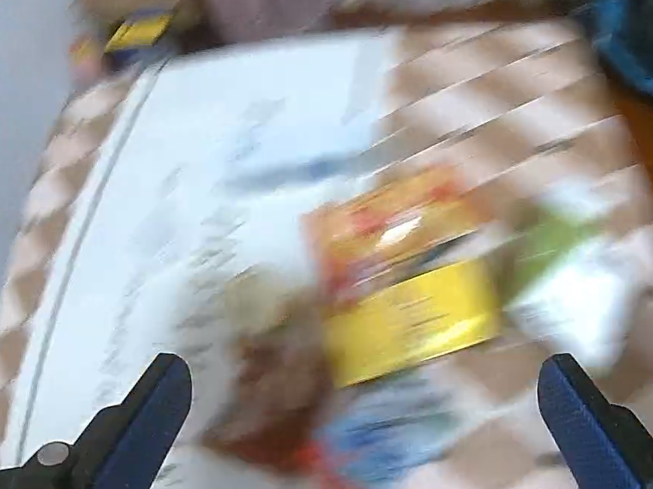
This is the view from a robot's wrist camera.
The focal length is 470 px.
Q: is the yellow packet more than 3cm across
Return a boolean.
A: true
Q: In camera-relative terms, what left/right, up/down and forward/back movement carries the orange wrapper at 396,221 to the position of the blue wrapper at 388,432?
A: 0.7cm to the left / 12.4cm down / 5.1cm back
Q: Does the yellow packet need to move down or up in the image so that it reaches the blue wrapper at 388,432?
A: down
